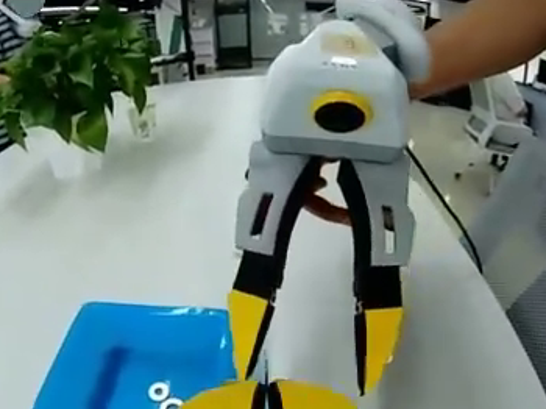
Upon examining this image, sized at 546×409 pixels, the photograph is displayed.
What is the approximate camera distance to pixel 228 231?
39.5cm

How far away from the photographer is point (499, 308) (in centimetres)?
26.4

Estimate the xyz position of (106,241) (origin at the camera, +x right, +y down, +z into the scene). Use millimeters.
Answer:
(-212, 44, 382)

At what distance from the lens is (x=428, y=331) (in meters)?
0.252

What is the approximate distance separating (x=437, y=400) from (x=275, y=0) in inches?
256.66

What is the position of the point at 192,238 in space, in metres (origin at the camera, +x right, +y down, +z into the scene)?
(-0.096, 0.039, 0.386)

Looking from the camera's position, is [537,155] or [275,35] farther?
[275,35]

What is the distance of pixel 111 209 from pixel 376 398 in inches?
16.82

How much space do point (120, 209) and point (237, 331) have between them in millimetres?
362

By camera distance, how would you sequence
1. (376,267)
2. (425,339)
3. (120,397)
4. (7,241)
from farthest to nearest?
1. (7,241)
2. (425,339)
3. (120,397)
4. (376,267)

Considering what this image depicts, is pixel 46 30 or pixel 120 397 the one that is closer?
pixel 120 397

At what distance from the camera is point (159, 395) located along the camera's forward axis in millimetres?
201

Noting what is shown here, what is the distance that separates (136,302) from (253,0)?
6.402 m

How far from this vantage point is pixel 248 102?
1.063m

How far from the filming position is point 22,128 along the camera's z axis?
0.473m

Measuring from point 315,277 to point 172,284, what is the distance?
145 mm

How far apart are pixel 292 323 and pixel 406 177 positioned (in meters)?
0.162

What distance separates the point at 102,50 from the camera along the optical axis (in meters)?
0.463

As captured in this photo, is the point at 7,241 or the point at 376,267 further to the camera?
the point at 7,241

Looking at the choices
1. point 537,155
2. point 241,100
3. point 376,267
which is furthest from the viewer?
point 241,100

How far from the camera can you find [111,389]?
0.660 feet

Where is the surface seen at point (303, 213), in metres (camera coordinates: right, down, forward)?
(0.040, 0.011, 0.430)

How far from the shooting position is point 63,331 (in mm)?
251
